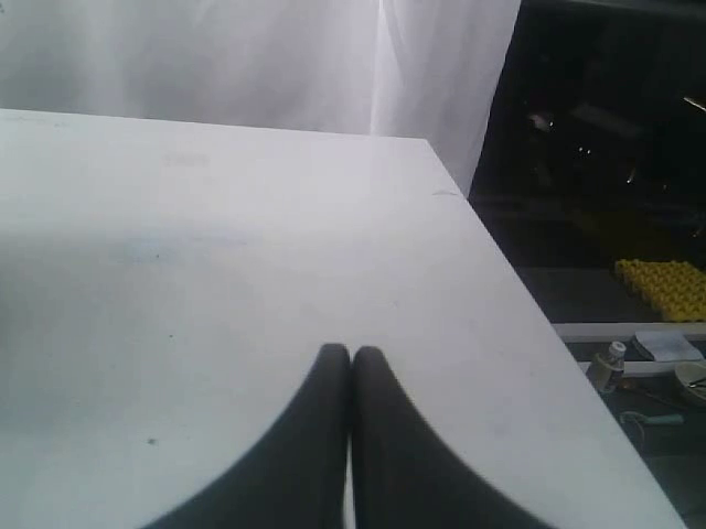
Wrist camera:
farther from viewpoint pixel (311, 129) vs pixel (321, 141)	Pixel (311, 129).
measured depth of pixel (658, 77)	202.3 centimeters.
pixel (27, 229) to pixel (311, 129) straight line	44.8 centimeters.
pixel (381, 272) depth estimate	46.9 centimeters.
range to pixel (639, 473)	33.3 centimeters.
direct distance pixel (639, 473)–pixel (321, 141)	49.1 centimeters.
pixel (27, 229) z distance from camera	45.7 centimeters.
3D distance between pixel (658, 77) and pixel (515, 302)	196.4 centimeters.
